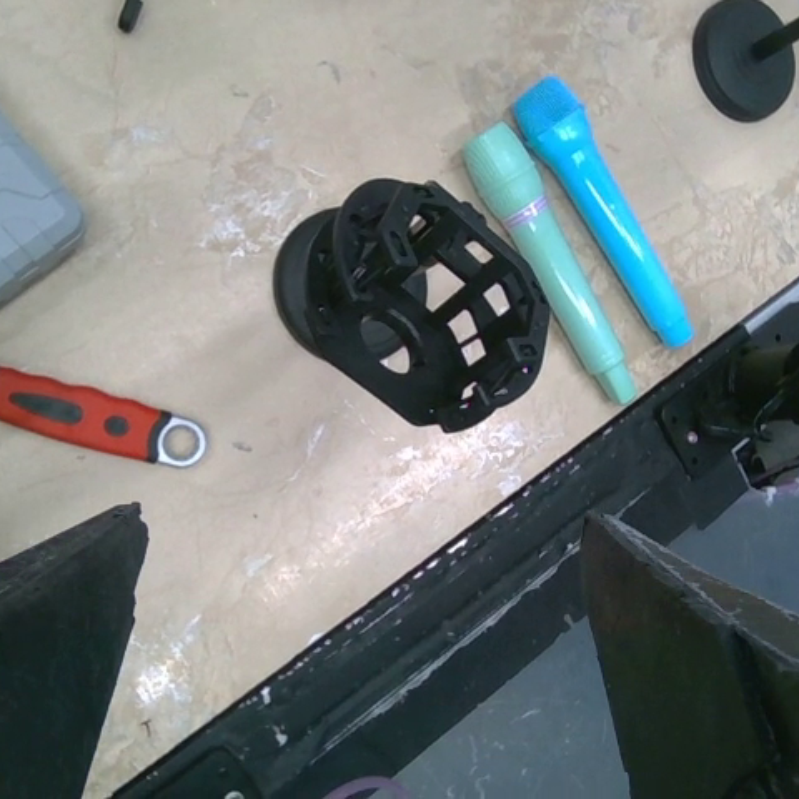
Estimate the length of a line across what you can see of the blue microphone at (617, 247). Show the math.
Actual size ~ 23.2 cm
Opposite edges: (534, 85), (668, 345)
Size in pixels = sqrt((668 - 534)**2 + (345 - 85)**2) = 292 px
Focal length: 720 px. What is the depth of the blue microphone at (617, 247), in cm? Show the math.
Depth = focal length * actual size / size in pixels = 720 * 23.2 / 292 = 57.2 cm
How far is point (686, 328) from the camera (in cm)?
58.3
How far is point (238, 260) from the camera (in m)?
0.479
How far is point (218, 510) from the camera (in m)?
0.471
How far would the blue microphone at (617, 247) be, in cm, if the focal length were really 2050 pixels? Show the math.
Depth = focal length * actual size / size in pixels = 2050 * 23.2 / 292 = 162.9 cm
